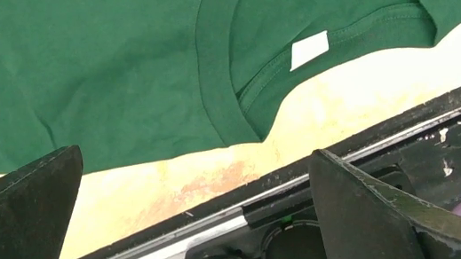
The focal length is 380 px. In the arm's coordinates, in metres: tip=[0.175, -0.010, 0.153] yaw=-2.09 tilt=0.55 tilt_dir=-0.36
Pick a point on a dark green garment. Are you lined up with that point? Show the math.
Dark green garment: pixel (79, 11)
Spot straight below the gripper: (220, 73)
Offset right in the picture ≈ -0.100 m
Offset up in the picture ≈ 0.043 m
Picture right, in the arm's axes = (cos(yaw), sin(yaw)) = (cos(-2.09), sin(-2.09)) = (-0.496, -0.868)
Picture up, in the arm's axes = (-sin(yaw), cos(yaw)) = (0.868, -0.496)
Move = offset right × picture right + offset up × picture up = -0.100 × (-0.496, -0.868) + 0.043 × (0.868, -0.496) = (0.087, 0.065) m
Target = tip + move = (0.175, -0.010) + (0.087, 0.065) = (0.262, 0.055) m
Distance to move = √(0.087² + 0.065²) = 0.109 m
Lined up (within 0.02 m)? 0.109 ≥ 0.02, so no
